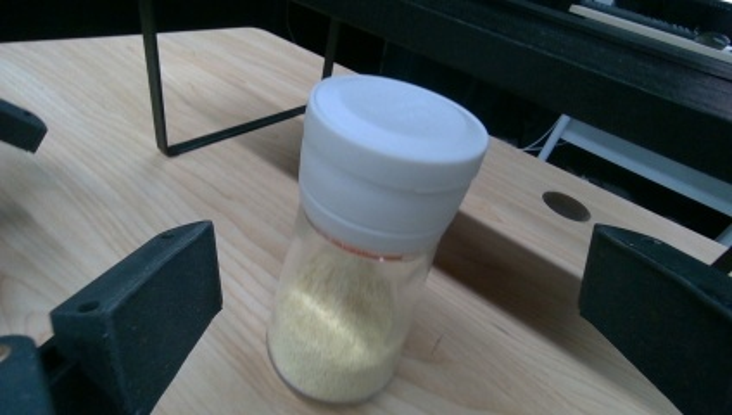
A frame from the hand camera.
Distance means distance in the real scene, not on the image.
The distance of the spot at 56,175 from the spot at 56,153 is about 1.9 centimetres.
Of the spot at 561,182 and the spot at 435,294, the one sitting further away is the spot at 561,182.
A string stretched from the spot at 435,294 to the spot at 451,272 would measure 1.7 centimetres.
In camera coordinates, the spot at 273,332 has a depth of 10.9 centimetres.
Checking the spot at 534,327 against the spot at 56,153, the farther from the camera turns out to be the spot at 56,153.
